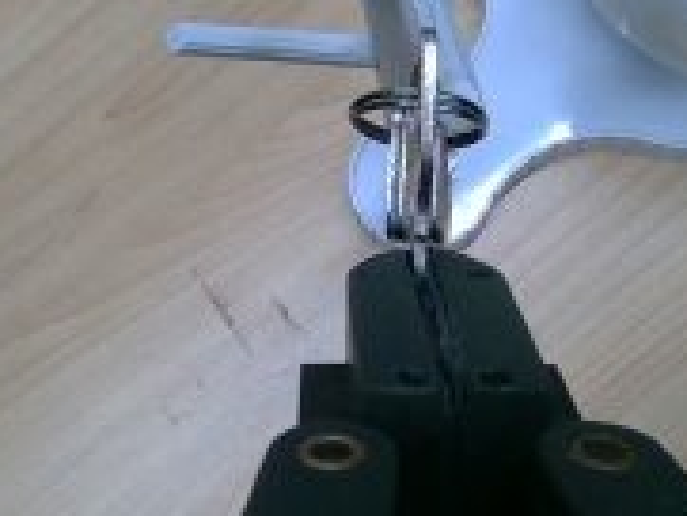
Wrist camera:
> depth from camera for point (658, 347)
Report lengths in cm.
32
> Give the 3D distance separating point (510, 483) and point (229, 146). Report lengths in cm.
29
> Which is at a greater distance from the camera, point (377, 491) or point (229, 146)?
point (229, 146)
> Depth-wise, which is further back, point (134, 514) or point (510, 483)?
point (134, 514)
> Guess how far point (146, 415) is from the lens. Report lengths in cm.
33
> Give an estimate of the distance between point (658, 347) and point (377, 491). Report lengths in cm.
28
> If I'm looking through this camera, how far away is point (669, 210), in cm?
33
